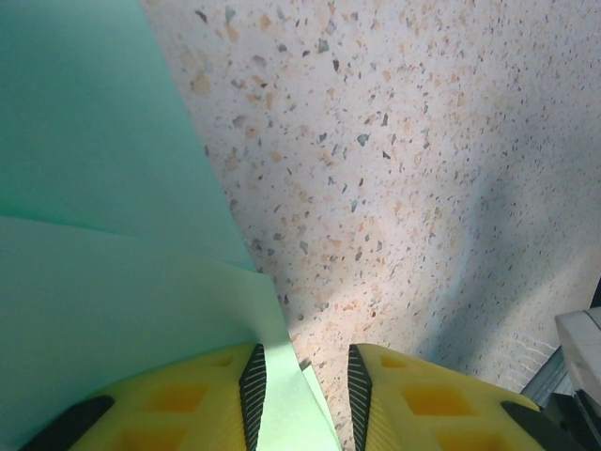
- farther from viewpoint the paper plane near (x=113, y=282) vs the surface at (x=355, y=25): The surface at (x=355, y=25).
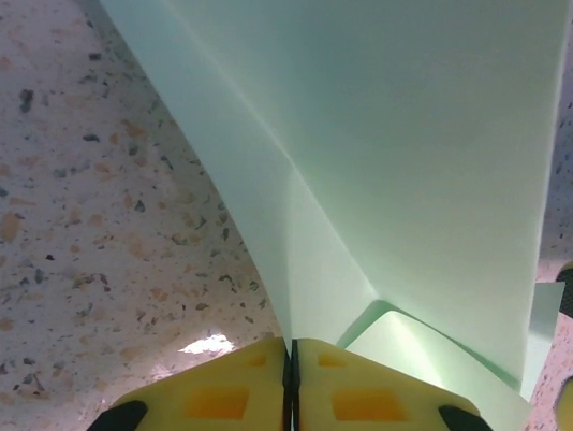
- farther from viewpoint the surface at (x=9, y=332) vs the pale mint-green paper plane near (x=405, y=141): The pale mint-green paper plane near (x=405, y=141).
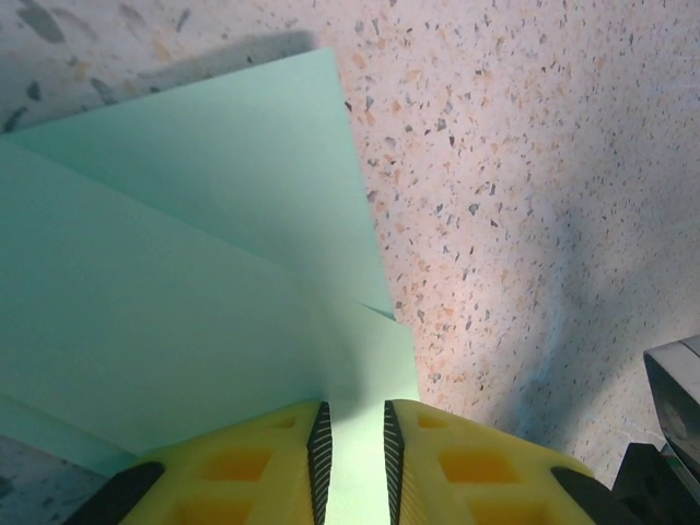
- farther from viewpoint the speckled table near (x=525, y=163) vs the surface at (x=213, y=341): The speckled table near (x=525, y=163).
